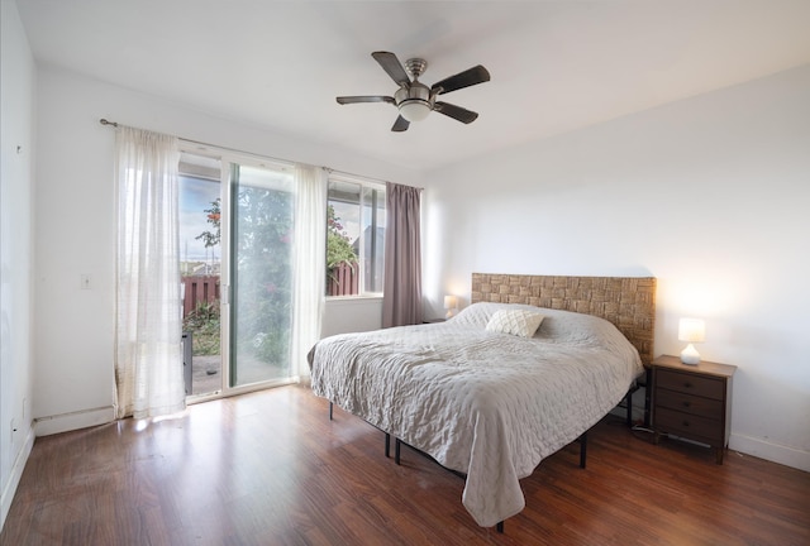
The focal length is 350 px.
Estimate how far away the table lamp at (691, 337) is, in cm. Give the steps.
Edges: (691, 317), (691, 365)
Physical span ~ 35.7 cm
Span in pixels = 365 - 317 = 48 px
Distance from the camera = focal length * physical span / span in pixels = 350 * 35.7 / 48 = 260.3 cm
